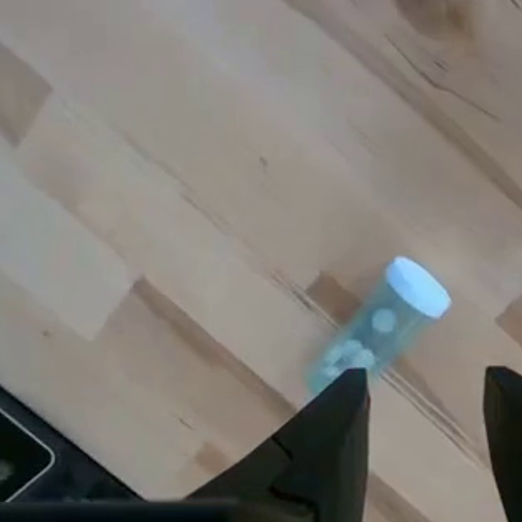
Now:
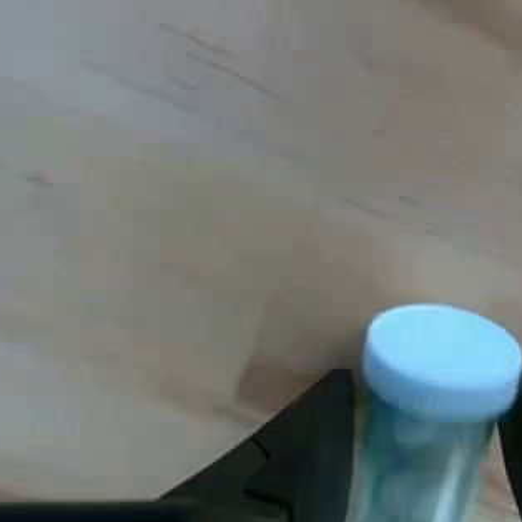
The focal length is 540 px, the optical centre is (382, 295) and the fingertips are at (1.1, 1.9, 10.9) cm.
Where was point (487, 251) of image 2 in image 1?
[446, 251]
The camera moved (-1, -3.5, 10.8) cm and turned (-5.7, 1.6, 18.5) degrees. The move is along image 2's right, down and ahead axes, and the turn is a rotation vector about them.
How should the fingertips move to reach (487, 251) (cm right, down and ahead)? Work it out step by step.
In image 1: (446, 251)
Lens distortion: small
Corrected for the turn = (446, 251) rotated by (5.7, -1.6, -18.5) degrees = (406, 181)
Disparity in x = 406 − 487 = -81 px
Pixels from centre = 406 − 382 = 24 px
Depth = (focal length × move right − pixels from centre × move ahead) / disparity = (540 × (-1) − 24 × 10.8) / (-81) = (-540 − 259.2) / (-81) = -799.2 / (-81) = 9.9 cm
Right of the camera = (x − centre x) × depth / focal length = (487 − 382) × 9.9 / 540 = 1.9 cm
Down from the camera = (y − centre y) × depth / focal length = (251 − 295) × 9.9 / 540 = -0.8 cm
From the fingertips = (right, down, depth) − fingertips = (1.9, -0.8, 9.9) − (1.1, 1.9, 10.9) = (0.8, -2.7, -1.0) cm
Between the fingers? no
